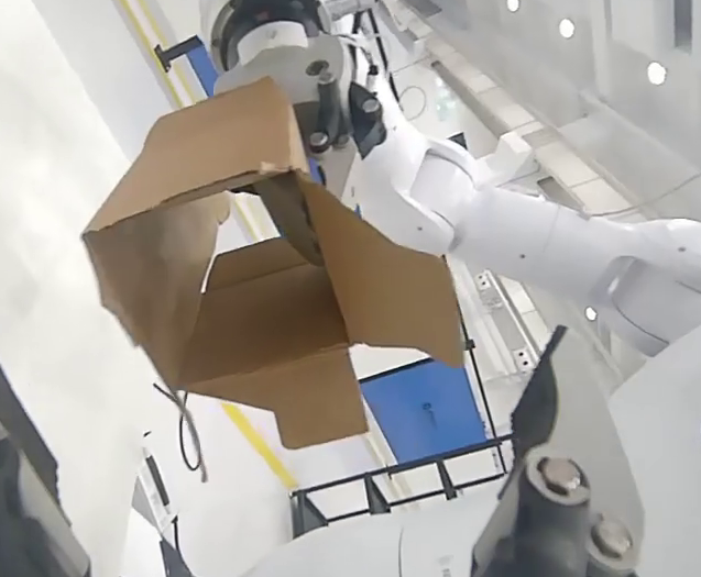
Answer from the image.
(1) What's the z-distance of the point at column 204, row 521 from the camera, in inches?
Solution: 65.3 in
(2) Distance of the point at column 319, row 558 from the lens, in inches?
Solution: 19.5 in
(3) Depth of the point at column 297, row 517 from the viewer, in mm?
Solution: 2488 mm
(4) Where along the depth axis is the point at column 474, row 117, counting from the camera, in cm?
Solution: 683.1 cm
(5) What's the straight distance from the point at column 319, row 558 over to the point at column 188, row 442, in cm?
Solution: 137.3 cm
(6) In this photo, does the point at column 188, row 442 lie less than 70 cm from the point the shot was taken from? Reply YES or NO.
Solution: NO
